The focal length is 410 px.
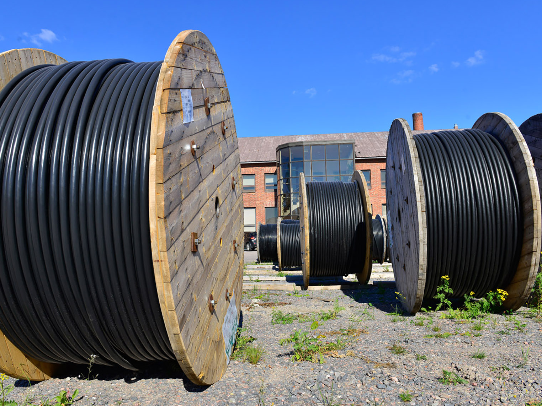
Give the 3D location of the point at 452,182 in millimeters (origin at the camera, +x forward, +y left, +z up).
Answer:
(5476, -2366, 265)

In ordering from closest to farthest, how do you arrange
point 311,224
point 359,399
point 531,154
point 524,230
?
point 359,399, point 524,230, point 531,154, point 311,224

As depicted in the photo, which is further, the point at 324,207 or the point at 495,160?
the point at 324,207

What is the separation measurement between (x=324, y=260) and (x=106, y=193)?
232 inches

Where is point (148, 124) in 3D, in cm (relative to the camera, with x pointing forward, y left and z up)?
(300, 90, 57)

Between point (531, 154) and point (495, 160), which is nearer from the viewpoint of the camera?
point (495, 160)

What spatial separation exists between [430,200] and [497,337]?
1.75 m

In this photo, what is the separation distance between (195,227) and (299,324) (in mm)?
3028

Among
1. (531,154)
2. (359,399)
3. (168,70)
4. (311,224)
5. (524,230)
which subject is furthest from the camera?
(311,224)

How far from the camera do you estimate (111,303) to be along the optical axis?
301cm

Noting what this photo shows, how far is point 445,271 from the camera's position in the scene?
18.1 feet

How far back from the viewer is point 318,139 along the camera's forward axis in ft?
107

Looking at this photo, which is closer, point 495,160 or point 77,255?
point 77,255

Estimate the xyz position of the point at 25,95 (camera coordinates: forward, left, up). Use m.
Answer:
(3.37, 2.04, 0.90)

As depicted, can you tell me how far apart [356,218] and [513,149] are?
3204 millimetres

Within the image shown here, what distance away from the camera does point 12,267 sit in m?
2.95

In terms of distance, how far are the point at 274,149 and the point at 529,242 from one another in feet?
88.9

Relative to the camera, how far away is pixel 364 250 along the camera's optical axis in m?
8.21

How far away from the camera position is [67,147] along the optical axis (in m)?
2.99

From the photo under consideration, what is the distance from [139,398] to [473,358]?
308 cm

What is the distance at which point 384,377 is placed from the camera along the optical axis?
11.9ft

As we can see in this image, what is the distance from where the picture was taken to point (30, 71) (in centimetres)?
383

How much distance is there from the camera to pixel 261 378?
3.64 m
